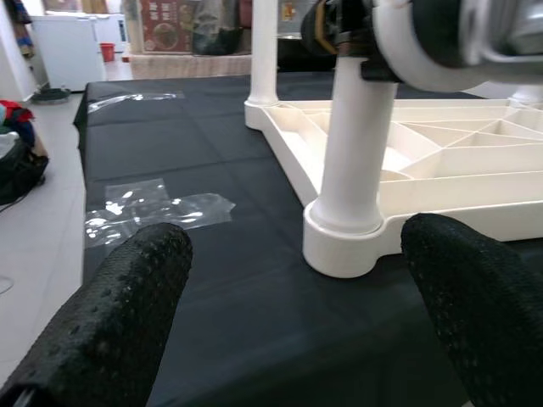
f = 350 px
Along the camera's viewing axis, the point at x=357, y=121 is 19.9 cm out.
Along the camera's viewing axis, the point at x=389, y=337 is 21.3 cm out.
Along the camera's viewing axis, the point at x=219, y=244 is 28.2 cm out.
Along the camera's viewing axis, the point at x=103, y=300 is 6.2 cm out.
